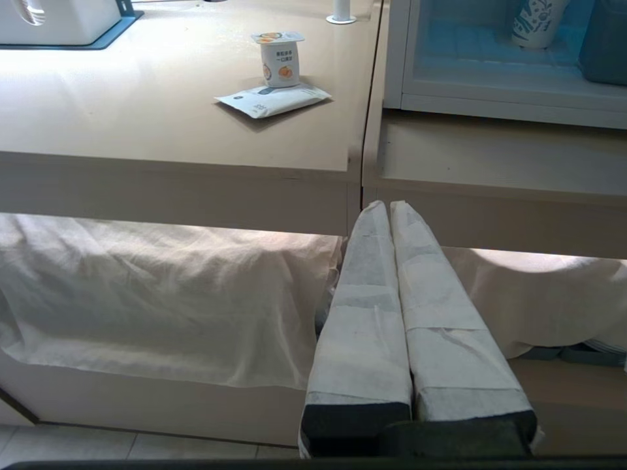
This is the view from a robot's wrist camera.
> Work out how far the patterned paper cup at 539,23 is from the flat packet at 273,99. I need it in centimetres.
34.8 cm
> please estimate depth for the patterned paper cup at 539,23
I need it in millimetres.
517 mm
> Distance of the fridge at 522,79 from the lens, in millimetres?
480 mm
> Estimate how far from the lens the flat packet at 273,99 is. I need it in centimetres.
55.1 cm
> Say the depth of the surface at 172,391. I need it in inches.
35.5 in
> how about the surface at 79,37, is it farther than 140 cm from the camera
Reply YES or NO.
NO
